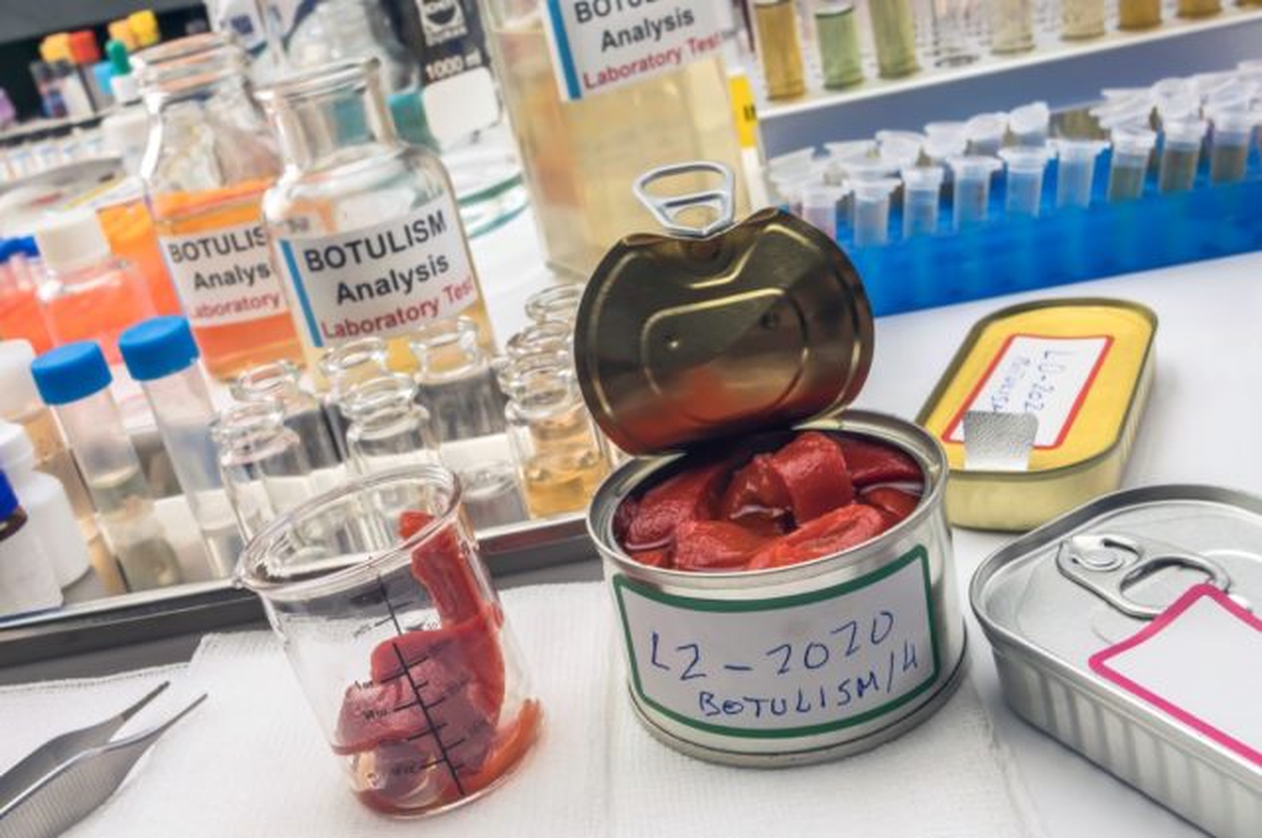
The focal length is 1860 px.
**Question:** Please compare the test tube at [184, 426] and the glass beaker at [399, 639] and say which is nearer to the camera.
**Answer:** It's the glass beaker.

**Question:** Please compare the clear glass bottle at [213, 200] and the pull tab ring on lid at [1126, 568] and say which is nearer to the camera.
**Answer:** It's the pull tab ring on lid.

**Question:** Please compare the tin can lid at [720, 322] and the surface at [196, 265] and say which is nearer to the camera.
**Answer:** It's the tin can lid at [720, 322].

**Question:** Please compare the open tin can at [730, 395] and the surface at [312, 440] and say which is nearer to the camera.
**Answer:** It's the open tin can at [730, 395].

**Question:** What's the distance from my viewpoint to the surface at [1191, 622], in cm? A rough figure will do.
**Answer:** Close to 38 cm.

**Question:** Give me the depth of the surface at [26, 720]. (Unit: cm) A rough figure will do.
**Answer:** Its depth is about 46 cm.

